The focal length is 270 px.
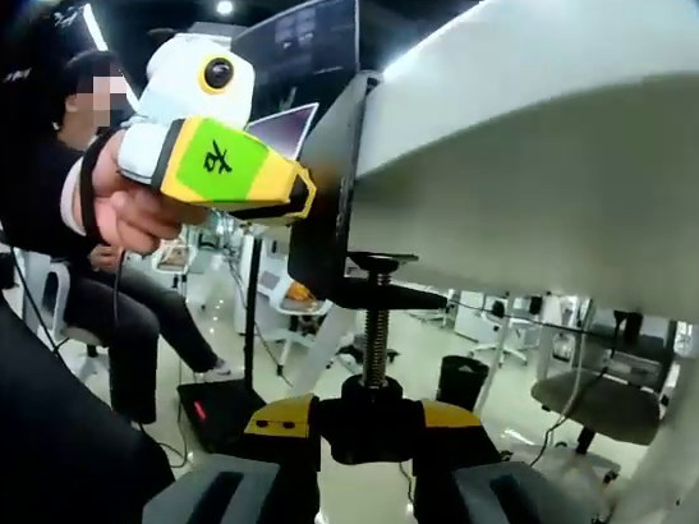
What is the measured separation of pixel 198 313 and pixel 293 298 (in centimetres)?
125.4

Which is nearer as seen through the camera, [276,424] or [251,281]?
[276,424]

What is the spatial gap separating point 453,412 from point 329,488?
2.764 ft

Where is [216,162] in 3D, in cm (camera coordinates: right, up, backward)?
(-4.1, 3.0, -7.1)

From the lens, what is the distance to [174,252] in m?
1.845

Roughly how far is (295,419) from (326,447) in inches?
38.79

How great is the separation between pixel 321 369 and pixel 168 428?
0.668 metres

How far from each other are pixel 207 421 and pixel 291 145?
947 millimetres

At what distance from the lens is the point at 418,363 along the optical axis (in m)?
1.952

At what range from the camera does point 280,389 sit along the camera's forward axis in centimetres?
122.9

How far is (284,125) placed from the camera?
0.782 m

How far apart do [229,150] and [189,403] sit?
3.549ft

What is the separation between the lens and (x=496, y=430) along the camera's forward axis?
99.2 cm

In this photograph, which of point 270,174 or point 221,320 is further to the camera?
point 221,320

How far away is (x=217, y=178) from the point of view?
0.235 feet

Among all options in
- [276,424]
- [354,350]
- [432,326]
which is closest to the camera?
[276,424]

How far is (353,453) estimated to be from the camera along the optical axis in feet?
0.262

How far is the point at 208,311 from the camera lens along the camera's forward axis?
2.233 m

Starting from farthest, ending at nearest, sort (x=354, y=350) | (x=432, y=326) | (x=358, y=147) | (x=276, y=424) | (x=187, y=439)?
(x=432, y=326) → (x=354, y=350) → (x=187, y=439) → (x=276, y=424) → (x=358, y=147)

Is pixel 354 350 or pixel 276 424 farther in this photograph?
pixel 354 350

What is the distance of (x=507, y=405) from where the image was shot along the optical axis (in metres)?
1.246

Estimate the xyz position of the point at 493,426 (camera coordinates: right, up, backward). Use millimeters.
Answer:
(715, -831, -1034)

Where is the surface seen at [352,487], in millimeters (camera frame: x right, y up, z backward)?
(-7, -710, -633)
